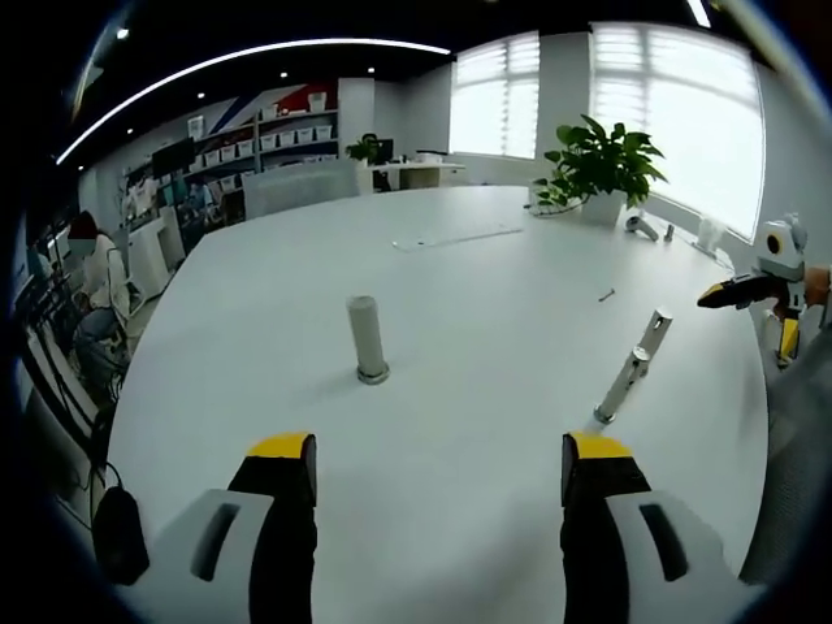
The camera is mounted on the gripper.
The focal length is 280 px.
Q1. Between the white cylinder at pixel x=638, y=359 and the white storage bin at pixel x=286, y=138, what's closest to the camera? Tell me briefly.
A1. the white cylinder

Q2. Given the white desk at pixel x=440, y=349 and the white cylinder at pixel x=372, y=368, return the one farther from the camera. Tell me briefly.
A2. I think the white desk.

